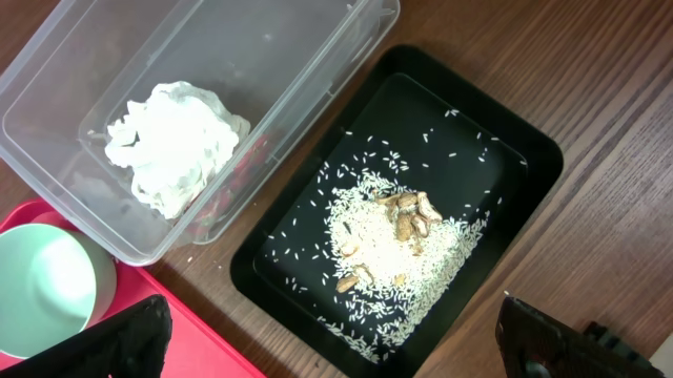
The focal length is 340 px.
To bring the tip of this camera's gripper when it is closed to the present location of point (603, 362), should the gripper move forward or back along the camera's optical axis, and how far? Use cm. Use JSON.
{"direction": "back", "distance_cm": 3.4}

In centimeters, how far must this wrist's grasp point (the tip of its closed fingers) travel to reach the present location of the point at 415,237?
24.1

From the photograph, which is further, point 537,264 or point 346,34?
point 537,264

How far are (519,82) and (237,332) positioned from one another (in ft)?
1.225

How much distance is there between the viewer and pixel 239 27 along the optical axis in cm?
35.1

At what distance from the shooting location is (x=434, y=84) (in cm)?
32.3

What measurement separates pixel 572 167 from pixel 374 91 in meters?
0.205

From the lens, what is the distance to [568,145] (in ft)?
1.077

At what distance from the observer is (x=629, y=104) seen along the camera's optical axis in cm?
32.7

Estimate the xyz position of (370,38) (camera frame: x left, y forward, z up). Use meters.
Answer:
(-0.036, 0.329, 0.145)

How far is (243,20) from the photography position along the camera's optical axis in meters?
0.351

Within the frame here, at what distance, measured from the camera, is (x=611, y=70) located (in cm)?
33.0

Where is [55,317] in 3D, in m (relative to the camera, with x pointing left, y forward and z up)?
(0.279, 0.339, -0.130)

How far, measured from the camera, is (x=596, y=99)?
0.329 metres

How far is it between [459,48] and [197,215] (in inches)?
11.44

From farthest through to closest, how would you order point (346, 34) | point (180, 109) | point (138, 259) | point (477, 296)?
point (477, 296) → point (180, 109) → point (346, 34) → point (138, 259)

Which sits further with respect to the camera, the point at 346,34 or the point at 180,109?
the point at 180,109

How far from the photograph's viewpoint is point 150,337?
85 millimetres

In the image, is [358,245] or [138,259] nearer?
[138,259]

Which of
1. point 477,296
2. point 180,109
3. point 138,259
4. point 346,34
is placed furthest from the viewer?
point 477,296

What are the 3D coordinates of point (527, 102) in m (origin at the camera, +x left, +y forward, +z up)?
(-0.191, 0.333, 0.084)

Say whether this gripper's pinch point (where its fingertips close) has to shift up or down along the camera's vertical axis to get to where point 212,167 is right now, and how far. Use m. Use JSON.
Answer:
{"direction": "up", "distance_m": 0.054}

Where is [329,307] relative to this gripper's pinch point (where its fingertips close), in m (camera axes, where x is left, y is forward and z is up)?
(0.003, 0.235, -0.080)

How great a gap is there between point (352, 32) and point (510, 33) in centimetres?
17.6

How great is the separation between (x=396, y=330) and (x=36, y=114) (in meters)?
0.377

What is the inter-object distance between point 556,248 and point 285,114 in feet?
0.925

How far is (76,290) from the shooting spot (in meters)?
0.345
